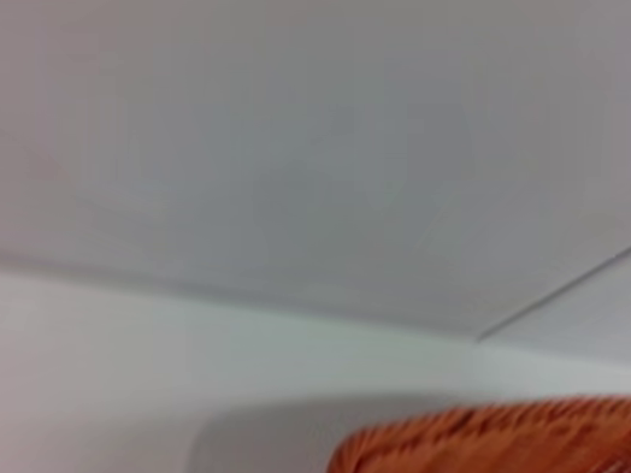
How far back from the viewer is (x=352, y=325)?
441 mm

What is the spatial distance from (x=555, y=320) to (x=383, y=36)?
0.309 metres

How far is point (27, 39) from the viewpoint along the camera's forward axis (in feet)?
0.718

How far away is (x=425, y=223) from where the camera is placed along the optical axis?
36.5 cm

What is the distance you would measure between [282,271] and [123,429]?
11.6 cm

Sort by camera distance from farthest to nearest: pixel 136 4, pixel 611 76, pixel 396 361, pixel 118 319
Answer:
1. pixel 396 361
2. pixel 118 319
3. pixel 611 76
4. pixel 136 4

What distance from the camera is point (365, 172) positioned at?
1.039 ft

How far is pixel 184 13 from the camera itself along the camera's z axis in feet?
0.718

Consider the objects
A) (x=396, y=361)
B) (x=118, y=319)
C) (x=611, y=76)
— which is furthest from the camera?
(x=396, y=361)

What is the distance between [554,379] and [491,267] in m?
0.157

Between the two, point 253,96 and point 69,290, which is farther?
point 69,290

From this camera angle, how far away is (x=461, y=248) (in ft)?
1.298

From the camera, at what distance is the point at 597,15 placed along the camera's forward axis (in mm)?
246

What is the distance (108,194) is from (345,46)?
4.95 inches

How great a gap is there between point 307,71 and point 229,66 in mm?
27

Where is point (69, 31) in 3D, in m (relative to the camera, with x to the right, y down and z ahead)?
(-0.073, -0.061, 0.218)

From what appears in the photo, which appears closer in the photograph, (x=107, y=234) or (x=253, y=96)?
(x=253, y=96)

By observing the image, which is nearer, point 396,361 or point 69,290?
point 69,290

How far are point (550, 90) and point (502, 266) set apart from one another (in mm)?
161

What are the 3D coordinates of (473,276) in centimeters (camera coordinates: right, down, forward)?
(9.1, 2.3, 42.5)

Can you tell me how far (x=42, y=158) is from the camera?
0.280m

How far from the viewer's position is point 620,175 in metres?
0.335

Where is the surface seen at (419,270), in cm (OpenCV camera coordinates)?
(5.8, 1.9, 41.2)
